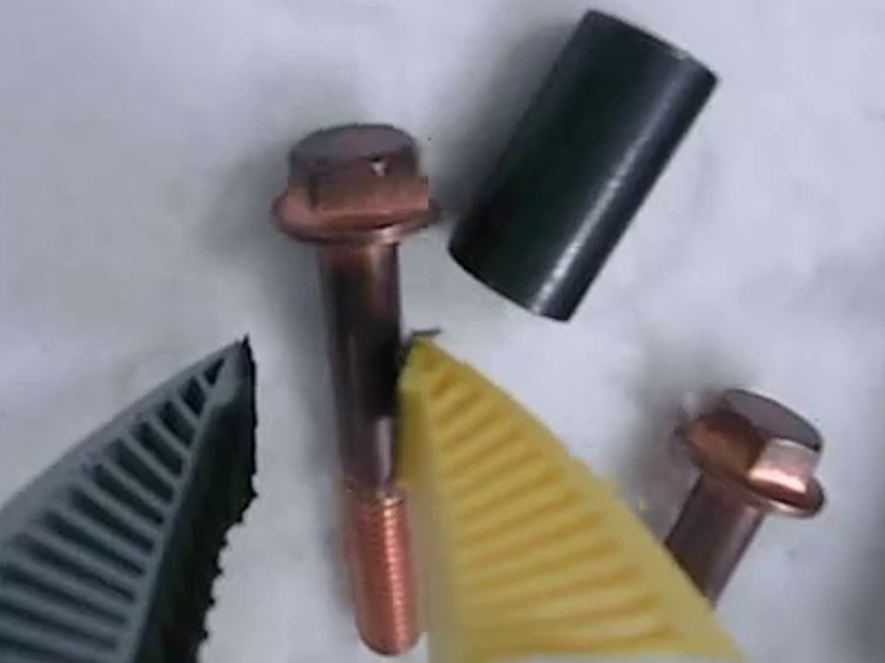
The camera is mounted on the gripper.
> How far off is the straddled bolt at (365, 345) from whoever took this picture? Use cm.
Depth: 13.7 cm.
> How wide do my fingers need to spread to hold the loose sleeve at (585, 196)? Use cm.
Roughly 2.0 cm.
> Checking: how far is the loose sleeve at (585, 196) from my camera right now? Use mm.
The depth is 132 mm.
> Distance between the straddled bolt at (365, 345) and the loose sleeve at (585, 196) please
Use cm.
Approximately 3.6 cm.
